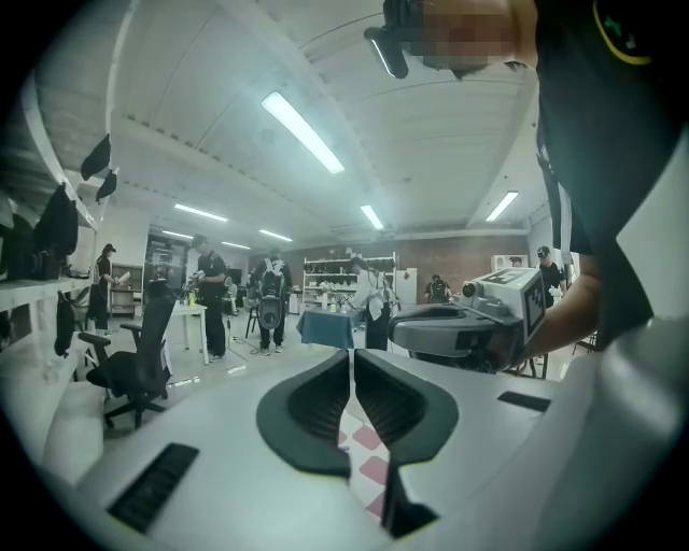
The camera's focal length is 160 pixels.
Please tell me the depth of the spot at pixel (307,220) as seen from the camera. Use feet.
13.1
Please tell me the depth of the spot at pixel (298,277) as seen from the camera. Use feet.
17.7
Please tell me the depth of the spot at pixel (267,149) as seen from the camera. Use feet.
5.8
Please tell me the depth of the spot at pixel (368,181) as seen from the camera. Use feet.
7.8
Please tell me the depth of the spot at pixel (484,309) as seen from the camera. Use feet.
0.5
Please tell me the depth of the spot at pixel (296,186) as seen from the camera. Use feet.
9.0
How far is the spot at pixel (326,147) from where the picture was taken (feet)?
4.8
